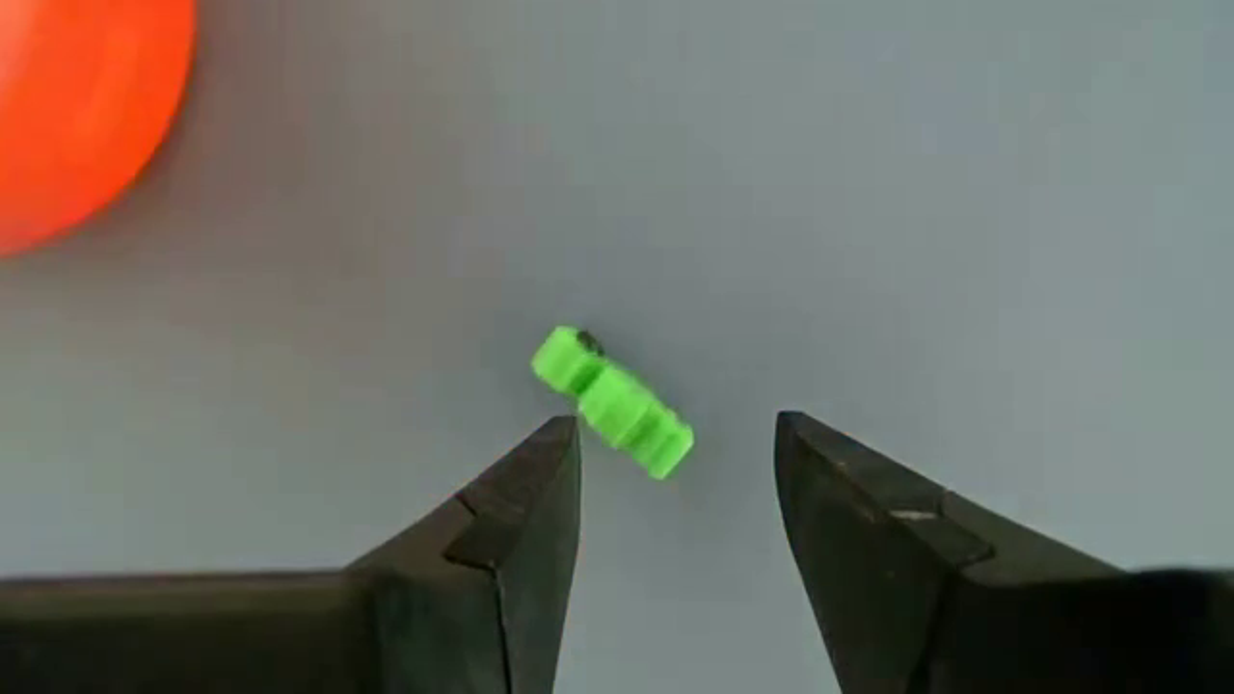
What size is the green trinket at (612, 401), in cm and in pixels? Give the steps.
Actual size ~ 3.5 cm
Endpoints: (546, 338), (678, 463)
Apparent size = sqrt((678 - 546)**2 + (463 - 338)**2) = 182 px
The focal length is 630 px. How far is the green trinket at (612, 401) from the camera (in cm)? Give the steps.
Distance from the camera = focal length * actual size / apparent size = 630 * 3.5 / 182 = 12.1 cm
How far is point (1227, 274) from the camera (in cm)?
13.0
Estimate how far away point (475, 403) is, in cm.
13.3
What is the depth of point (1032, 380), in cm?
13.3
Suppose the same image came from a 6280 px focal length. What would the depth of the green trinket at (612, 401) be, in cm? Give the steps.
Distance from the camera = focal length * actual size / apparent size = 6280 * 3.5 / 182 = 120.8 cm
